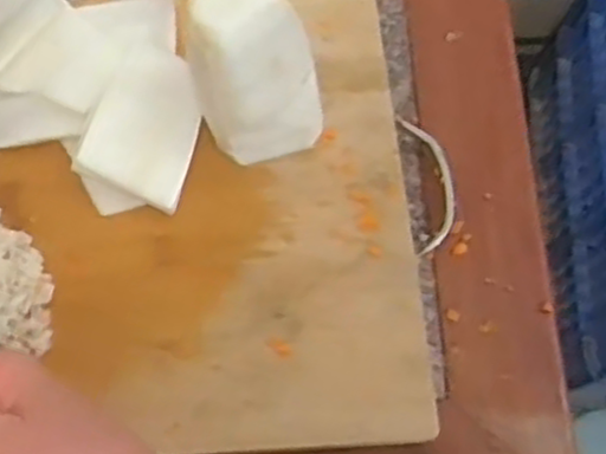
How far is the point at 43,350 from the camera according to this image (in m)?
0.421

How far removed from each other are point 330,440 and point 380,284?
0.280 ft

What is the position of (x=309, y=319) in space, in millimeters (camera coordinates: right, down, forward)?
(3, 48, 440)

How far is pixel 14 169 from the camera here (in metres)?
0.459

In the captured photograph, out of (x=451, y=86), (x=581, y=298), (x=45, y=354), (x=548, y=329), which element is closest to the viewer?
(x=45, y=354)

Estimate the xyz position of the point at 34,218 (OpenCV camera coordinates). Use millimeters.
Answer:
(-147, -5, 450)

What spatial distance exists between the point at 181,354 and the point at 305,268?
0.262 ft

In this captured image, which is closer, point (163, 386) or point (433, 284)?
point (163, 386)

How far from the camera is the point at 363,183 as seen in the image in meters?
0.470

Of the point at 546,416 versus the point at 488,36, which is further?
the point at 488,36

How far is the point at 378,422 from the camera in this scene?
16.86 inches

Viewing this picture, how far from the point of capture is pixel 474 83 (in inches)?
20.36

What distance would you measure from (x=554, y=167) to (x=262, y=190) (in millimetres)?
562

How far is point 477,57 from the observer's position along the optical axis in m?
0.522

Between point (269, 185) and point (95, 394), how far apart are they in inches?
5.80

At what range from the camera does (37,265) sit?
43.2 cm

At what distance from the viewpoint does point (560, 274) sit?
918 millimetres

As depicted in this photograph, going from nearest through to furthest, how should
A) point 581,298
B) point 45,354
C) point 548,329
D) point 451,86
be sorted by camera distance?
1. point 45,354
2. point 548,329
3. point 451,86
4. point 581,298

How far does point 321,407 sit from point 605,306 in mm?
467

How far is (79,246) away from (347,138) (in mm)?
161

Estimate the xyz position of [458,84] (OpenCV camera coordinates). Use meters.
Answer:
(0.091, -0.084, 0.519)

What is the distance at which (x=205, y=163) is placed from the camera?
0.467 metres

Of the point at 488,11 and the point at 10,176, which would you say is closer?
the point at 10,176
